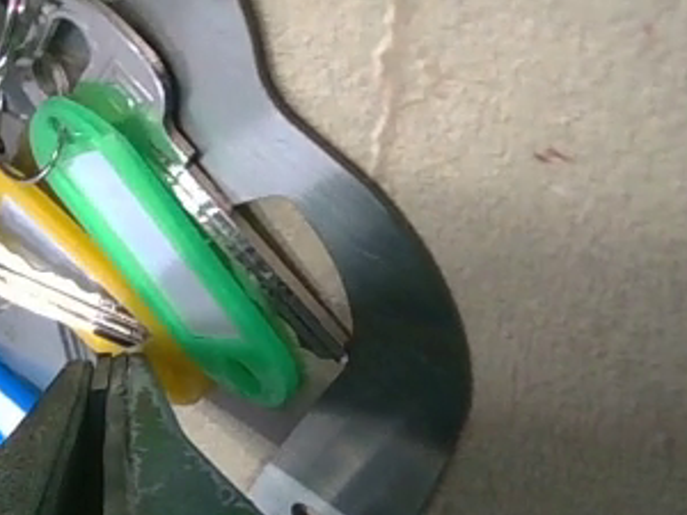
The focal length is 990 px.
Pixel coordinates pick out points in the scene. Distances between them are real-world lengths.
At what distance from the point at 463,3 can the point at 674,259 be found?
24 millimetres

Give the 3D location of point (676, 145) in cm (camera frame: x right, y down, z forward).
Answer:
(2.2, -0.8, 7.2)

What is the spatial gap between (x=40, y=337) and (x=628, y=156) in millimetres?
132

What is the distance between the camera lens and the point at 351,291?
107mm

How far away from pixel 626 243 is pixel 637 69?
0.01 m

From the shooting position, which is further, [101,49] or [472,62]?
[101,49]

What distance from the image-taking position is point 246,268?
11.8 centimetres

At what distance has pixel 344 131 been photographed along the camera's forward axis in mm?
95

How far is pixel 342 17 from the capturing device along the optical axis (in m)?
0.09

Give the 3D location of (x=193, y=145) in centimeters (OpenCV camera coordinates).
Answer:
(-1.7, -1.3, 11.2)

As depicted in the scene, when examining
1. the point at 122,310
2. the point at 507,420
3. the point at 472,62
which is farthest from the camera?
the point at 122,310

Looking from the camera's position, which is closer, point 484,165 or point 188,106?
point 484,165

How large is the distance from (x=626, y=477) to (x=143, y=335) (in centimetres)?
7.2

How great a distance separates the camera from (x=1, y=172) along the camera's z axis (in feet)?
0.45

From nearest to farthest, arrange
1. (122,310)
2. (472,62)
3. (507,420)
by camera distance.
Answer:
1. (472,62)
2. (507,420)
3. (122,310)

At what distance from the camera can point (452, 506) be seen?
0.12m

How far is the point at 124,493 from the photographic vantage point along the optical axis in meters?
0.09

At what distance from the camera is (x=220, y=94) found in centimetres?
10.3

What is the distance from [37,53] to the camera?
0.392 feet

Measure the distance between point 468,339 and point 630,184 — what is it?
28mm

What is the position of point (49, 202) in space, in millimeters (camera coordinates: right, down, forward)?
(-42, -8, 137)

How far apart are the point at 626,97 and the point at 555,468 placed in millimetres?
42
